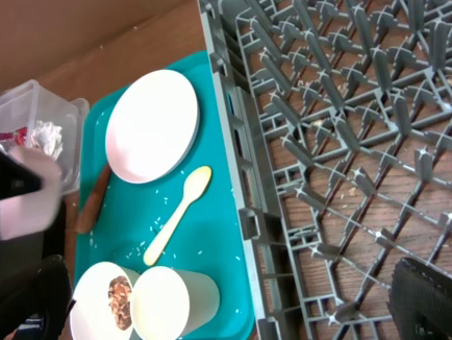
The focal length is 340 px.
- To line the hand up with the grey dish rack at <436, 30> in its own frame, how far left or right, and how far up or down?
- It's 7.2 in right and 1.8 in up in the gripper's frame.
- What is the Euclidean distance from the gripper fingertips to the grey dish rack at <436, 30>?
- Close to 12.1 in.
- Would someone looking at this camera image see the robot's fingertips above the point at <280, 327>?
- Yes.
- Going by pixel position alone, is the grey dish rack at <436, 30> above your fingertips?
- Yes.
